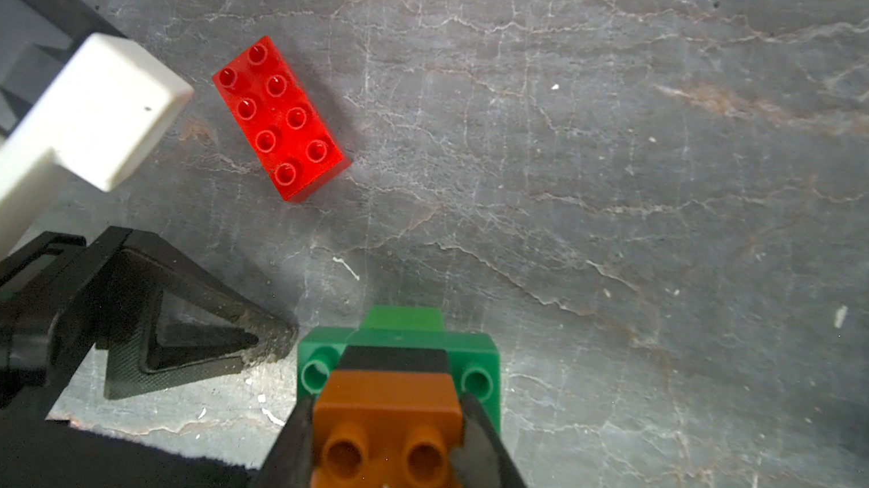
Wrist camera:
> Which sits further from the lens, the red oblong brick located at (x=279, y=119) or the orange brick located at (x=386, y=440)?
The red oblong brick.
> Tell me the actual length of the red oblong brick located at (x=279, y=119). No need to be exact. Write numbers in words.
Sixty-six millimetres.
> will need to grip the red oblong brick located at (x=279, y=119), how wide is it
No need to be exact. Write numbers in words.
Thirty-two millimetres.
